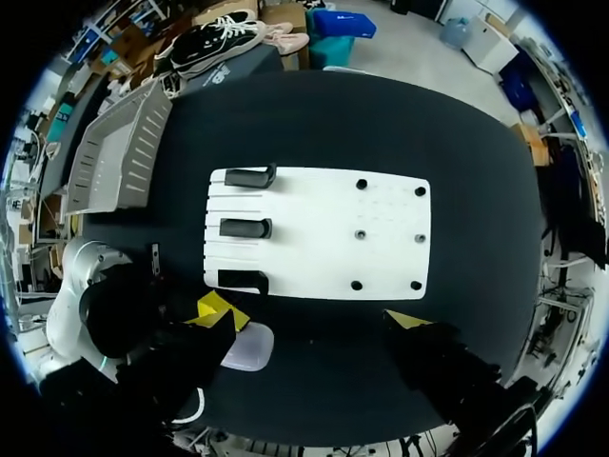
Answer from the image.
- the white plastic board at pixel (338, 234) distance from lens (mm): 236
